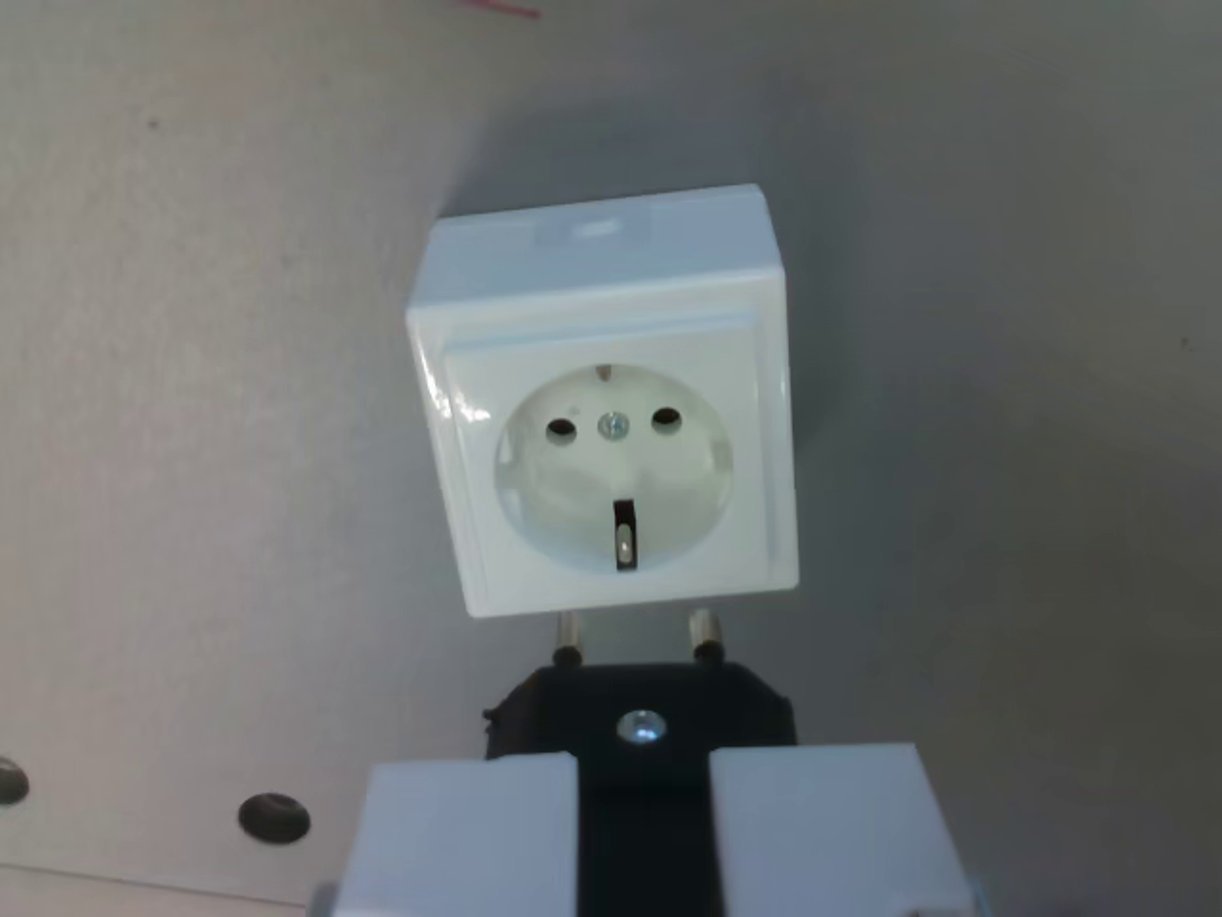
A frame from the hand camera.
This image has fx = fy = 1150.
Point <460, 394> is 0.049 m above the table.
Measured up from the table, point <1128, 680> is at 0.000 m.
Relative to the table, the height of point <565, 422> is 0.030 m.
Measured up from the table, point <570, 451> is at 0.033 m.
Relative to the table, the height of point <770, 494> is 0.045 m.
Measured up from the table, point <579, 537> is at 0.042 m.
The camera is 0.213 m above the table.
